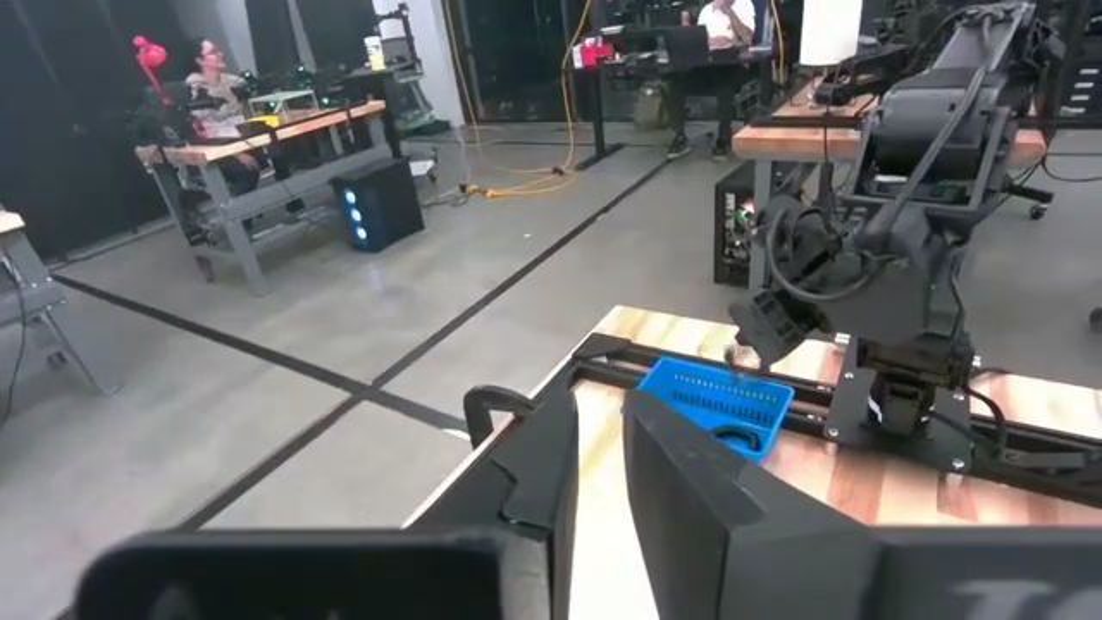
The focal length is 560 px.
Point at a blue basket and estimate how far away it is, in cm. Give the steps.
Location: (732, 403)
Edge pixels: (665, 358), (778, 429)
Size in pixels = sqrt((778 - 665)^2 + (429 - 358)^2) = 133 px
Actual size ≈ 14.7 cm
Depth = focal length * actual size / size in pixels = 560 * 14.7 / 133 = 61.9 cm
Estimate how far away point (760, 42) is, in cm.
387.0
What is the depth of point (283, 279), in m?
3.594
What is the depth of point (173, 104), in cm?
307.7
